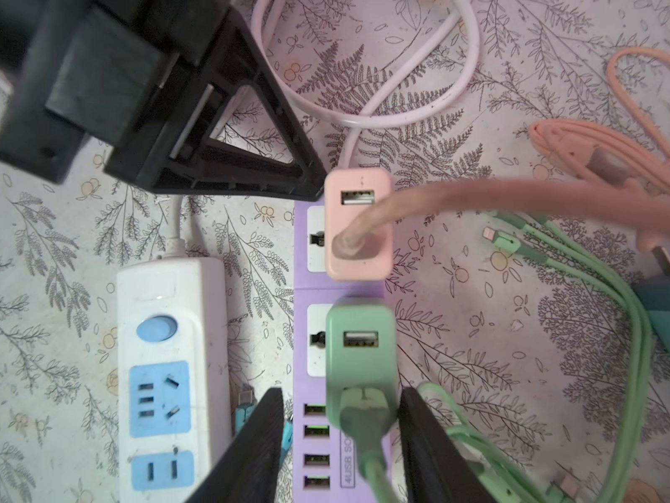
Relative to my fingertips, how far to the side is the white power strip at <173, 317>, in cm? left: 8.9
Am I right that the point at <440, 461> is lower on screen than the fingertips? yes
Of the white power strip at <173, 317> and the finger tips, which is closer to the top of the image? the white power strip at <173, 317>
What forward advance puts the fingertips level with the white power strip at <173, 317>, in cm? 6.1
